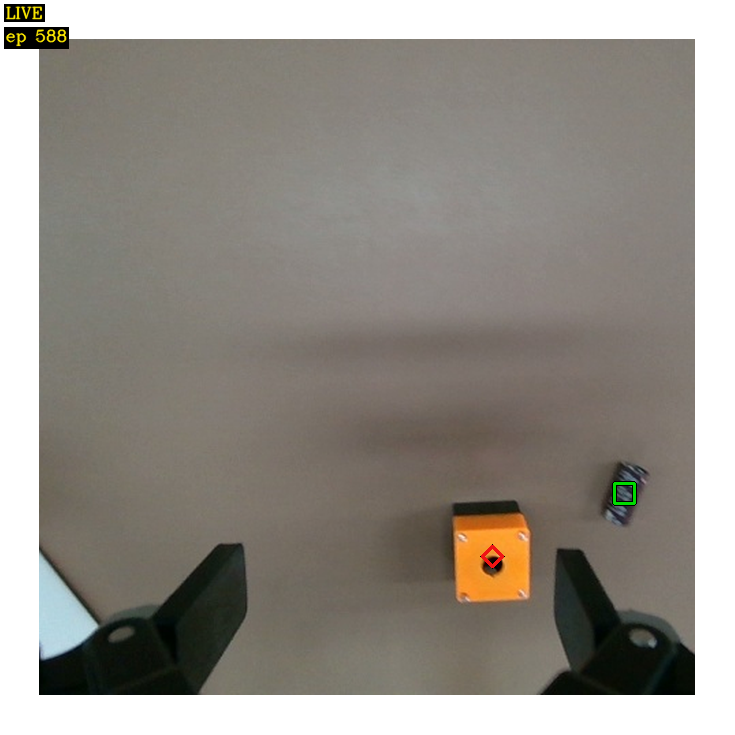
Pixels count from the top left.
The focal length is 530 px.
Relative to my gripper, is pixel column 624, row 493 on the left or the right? Right
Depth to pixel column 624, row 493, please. 21.6 in
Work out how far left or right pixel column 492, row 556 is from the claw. 2.6 in right
